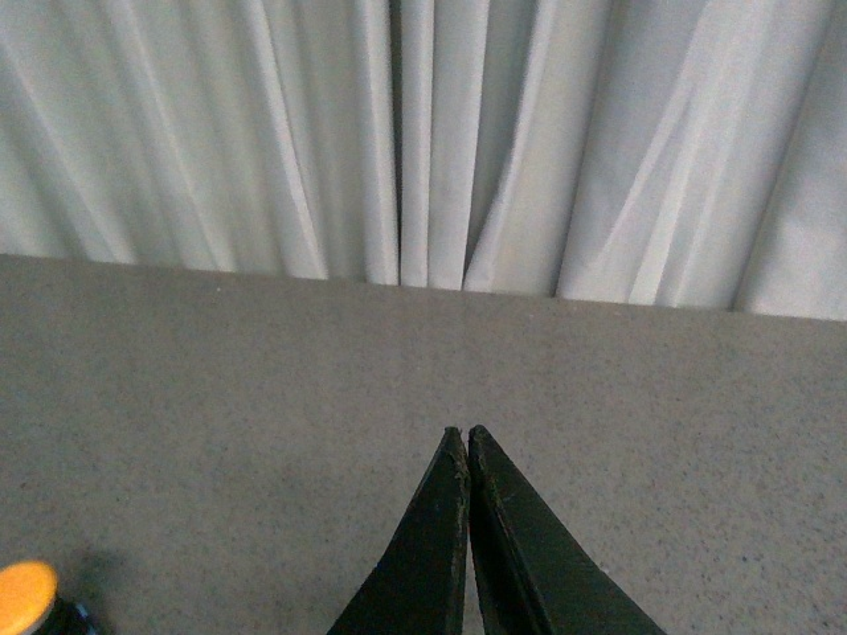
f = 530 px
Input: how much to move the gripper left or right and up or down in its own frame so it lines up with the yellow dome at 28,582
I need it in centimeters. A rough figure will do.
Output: The gripper should go 20 cm left and 16 cm down.
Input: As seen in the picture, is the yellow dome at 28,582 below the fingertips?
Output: Yes.
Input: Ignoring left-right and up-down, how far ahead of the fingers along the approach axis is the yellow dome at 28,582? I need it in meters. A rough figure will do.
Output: 0.08 m ahead.
